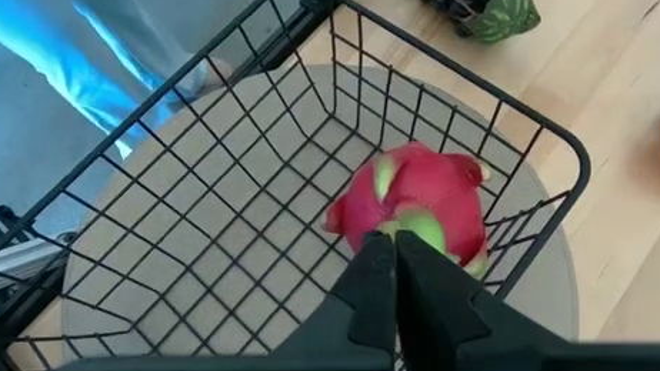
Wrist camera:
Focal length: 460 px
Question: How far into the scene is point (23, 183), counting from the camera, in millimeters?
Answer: approximately 1365 mm

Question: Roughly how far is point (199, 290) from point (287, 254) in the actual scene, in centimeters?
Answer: approximately 7.2 cm

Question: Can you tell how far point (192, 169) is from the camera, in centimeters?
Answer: approximately 37.9 cm

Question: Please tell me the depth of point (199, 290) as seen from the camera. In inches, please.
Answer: approximately 13.8 in

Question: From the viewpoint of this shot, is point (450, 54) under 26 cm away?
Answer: no

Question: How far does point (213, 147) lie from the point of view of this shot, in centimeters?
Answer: approximately 38.4 cm

